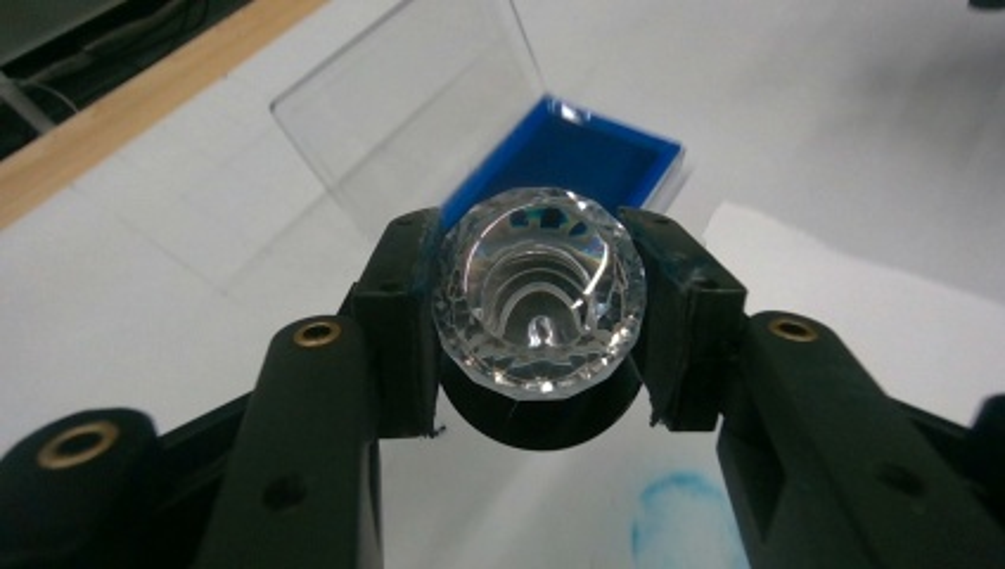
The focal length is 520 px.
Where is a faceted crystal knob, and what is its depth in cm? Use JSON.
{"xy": [539, 295], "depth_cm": 9.5}
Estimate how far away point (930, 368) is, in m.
0.208
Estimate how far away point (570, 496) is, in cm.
19.4
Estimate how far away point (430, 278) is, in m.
0.090
